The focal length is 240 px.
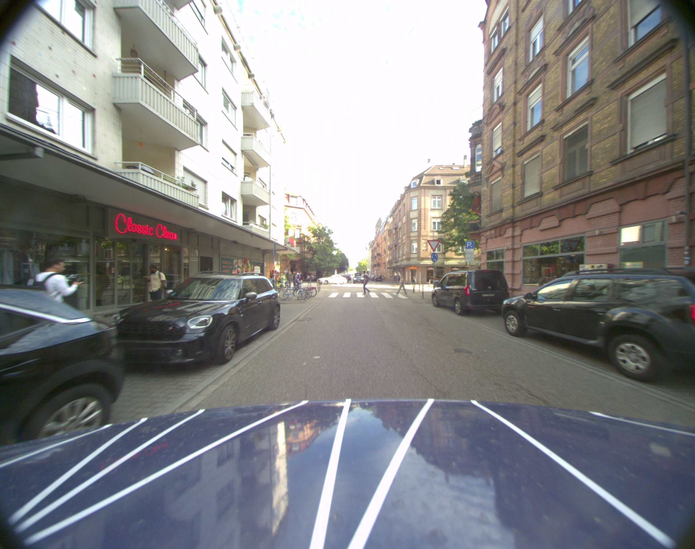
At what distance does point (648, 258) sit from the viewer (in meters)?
7.41

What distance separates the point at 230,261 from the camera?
47.9ft

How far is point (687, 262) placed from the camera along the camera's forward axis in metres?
6.40

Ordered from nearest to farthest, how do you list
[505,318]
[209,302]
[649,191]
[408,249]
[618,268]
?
[209,302], [505,318], [649,191], [618,268], [408,249]

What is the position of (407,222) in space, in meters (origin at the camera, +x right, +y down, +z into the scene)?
(9.80, -9.07, 40.69)

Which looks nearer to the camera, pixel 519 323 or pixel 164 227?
pixel 519 323

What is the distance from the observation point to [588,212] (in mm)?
9233

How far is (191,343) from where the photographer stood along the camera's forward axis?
3.66 metres

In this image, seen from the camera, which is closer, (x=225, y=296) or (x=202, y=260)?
(x=225, y=296)

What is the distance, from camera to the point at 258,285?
6.21m

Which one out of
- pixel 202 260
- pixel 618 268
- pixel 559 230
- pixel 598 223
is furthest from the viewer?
pixel 202 260

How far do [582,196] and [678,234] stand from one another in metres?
3.42

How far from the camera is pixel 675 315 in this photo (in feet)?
10.5

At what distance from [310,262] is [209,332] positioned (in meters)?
46.1

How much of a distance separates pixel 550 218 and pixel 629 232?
10.8ft

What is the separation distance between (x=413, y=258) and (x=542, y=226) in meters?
28.2

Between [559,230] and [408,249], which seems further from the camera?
[408,249]

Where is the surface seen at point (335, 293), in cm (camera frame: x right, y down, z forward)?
(-115, 139, 2022)

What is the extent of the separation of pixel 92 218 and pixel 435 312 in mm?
12840

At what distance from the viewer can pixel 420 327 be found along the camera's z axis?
803 cm

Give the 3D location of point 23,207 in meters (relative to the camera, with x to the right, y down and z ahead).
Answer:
(-7.34, -1.58, 5.51)

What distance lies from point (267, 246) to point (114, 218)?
33.7 ft

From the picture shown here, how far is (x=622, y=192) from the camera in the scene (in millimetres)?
8029
